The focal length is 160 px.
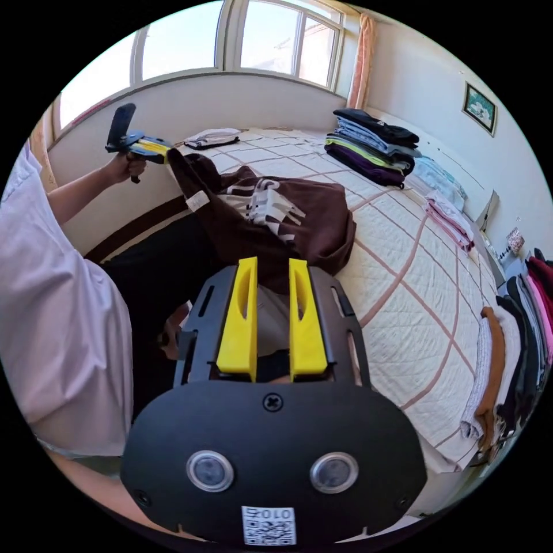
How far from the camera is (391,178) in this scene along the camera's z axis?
0.504m

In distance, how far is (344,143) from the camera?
0.545 m

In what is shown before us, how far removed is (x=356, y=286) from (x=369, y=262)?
0.208 feet

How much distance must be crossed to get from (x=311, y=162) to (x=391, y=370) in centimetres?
68.6

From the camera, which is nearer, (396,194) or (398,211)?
(398,211)

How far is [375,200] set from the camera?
41.1 centimetres

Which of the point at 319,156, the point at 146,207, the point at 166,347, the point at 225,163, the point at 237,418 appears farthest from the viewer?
the point at 146,207

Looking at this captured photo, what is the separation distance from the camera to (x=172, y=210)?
1.104 meters

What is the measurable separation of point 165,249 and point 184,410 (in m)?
0.305

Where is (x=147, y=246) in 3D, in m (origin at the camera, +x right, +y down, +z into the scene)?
(-0.257, -0.070, 0.253)

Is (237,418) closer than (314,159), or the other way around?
(237,418)

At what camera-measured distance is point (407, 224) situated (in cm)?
37.0

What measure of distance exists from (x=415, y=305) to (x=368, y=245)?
149mm

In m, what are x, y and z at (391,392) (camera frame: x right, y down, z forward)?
(0.198, 0.189, 0.197)

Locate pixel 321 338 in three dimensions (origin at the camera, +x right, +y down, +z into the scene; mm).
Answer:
(20, 26, 71)

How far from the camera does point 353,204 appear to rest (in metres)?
0.357

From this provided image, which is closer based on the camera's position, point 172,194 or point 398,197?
point 398,197

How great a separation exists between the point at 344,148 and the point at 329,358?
0.865 metres

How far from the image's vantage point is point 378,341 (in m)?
0.218

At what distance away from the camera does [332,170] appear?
497 millimetres

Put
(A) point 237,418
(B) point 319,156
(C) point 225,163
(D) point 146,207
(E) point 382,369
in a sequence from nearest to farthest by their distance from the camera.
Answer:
(A) point 237,418
(E) point 382,369
(C) point 225,163
(B) point 319,156
(D) point 146,207

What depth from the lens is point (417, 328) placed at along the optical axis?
21.1cm

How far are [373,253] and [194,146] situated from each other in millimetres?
858
